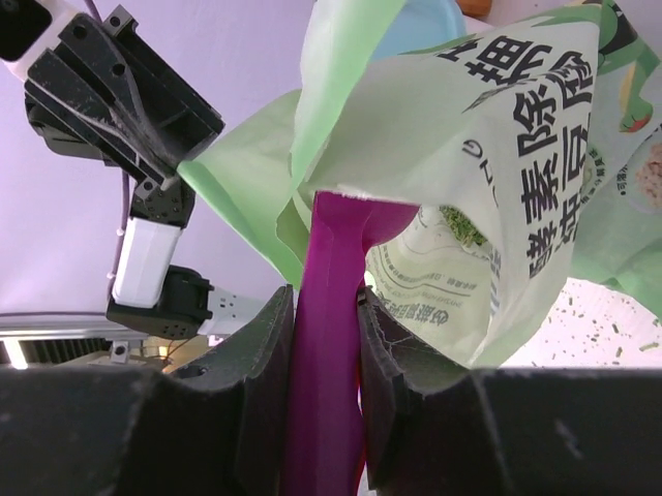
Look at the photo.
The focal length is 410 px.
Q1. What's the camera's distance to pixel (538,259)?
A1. 19.0 cm

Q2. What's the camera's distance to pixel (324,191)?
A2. 16.2 cm

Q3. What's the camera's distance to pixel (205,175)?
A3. 15.9 cm

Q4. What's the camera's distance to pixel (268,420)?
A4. 7.6 cm

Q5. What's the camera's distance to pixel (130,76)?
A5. 22.4 cm

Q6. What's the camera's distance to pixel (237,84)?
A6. 77.6 cm

